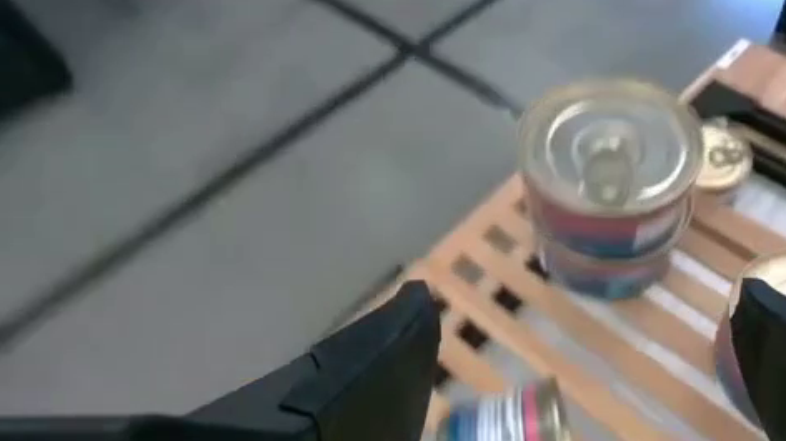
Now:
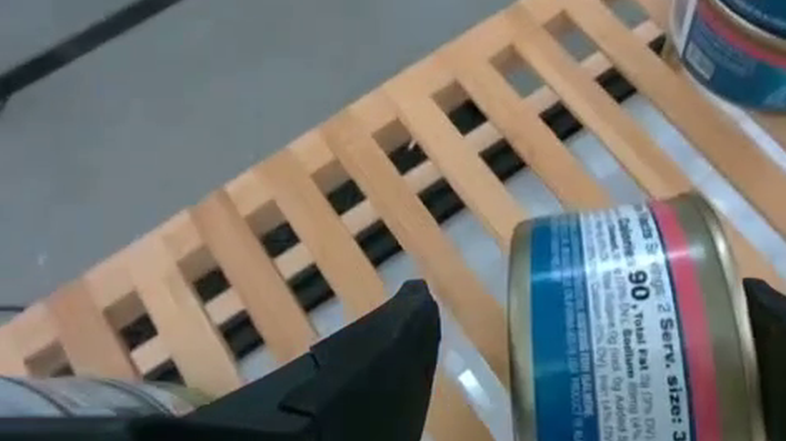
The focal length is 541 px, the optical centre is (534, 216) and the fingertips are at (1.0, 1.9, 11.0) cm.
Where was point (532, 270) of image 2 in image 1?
out of view
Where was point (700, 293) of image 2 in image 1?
out of view
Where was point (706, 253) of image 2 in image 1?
[547, 425]
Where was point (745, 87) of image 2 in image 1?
[592, 287]
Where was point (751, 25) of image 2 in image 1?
[577, 253]
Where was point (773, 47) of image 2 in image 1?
[594, 263]
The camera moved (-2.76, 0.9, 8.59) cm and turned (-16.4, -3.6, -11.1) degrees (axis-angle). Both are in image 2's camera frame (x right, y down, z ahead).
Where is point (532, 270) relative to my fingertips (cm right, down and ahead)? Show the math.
Same point in image 1: out of view, so can't triangulate
Depth ≈ 9.8 cm
Right of the camera = (x - centre x) * depth / focal length = (532 - 534) * 9.8 / 541 = 0.0 cm
Down from the camera = (y - centre y) * depth / focal length = (270 - 216) * 9.8 / 541 = 1.0 cm
Offset = (right, down, depth) - fingertips = (0.0, 1.0, 9.8) - (1.0, 1.9, 11.0) = (-1.0, -0.9, -1.2) cm
Between the fingers? maybe
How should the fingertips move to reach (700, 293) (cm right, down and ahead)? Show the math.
Same point in image 1: out of view, so can't triangulate
Depth ≈ 9.2 cm
Right of the camera = (x - centre x) * depth / focal length = (700 - 534) * 9.2 / 541 = 2.8 cm
Down from the camera = (y - centre y) * depth / focal length = (293 - 216) * 9.2 / 541 = 1.3 cm
Offset = (right, down, depth) - fingertips = (2.8, 1.3, 9.2) - (1.0, 1.9, 11.0) = (1.8, -0.6, -1.8) cm
Between the fingers? maybe
